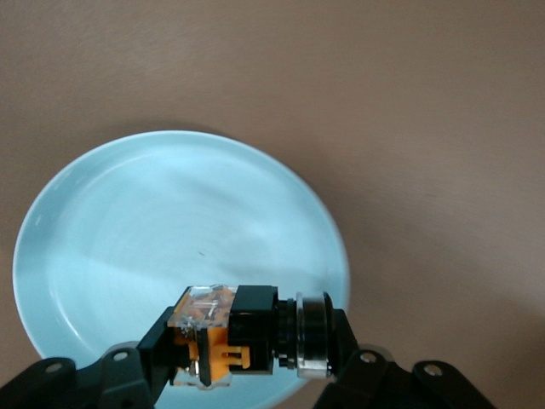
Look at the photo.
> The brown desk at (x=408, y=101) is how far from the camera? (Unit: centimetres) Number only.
18.7
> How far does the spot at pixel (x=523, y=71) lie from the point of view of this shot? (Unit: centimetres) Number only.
18.8
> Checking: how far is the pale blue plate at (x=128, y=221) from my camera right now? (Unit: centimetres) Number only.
19.0
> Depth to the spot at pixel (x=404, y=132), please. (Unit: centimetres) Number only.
19.2
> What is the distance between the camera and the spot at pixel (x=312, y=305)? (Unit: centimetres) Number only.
13.5
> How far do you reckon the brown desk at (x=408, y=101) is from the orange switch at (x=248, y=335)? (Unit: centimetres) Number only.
15.2
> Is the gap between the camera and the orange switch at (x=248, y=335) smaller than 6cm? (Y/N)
N
